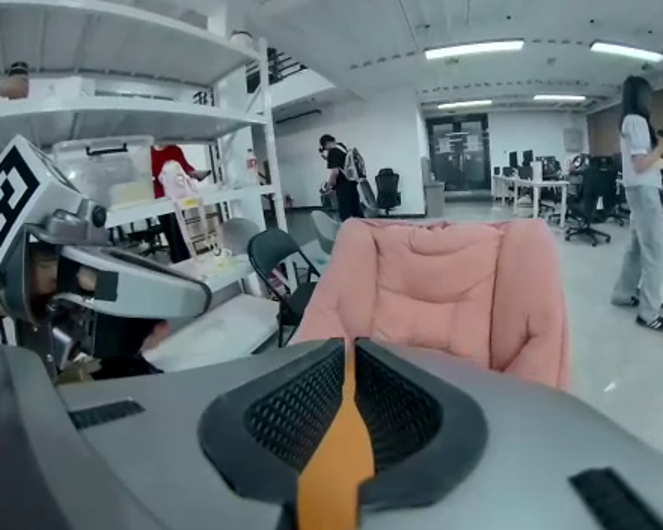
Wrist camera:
I want to know how far the point at (x=502, y=237) is from the point at (x=368, y=130). (Unit: meters) Format: JSON

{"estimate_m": 4.57}

I want to know how far the point at (x=421, y=21) is from the point at (x=323, y=88). (Unit: meters) Format: JSON

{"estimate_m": 2.07}

I want to know how far the point at (x=404, y=88) is from the point at (x=184, y=60). (Unit: meters) Format: JSON

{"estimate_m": 4.32}

